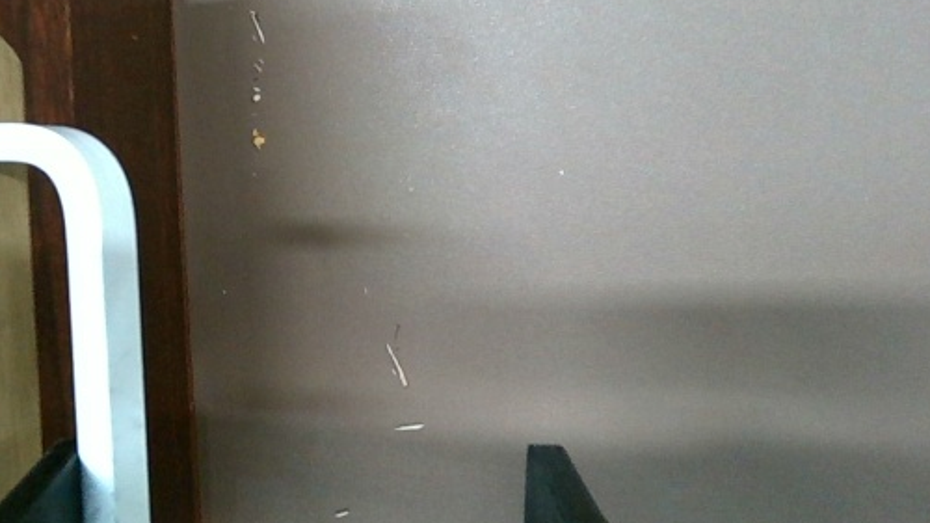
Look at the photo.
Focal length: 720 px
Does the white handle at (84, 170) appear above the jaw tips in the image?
Yes.

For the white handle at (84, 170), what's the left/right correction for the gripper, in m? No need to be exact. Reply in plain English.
The left/right displacement of the white handle at (84, 170) relative to the tool tip is 0.04 m to the left.

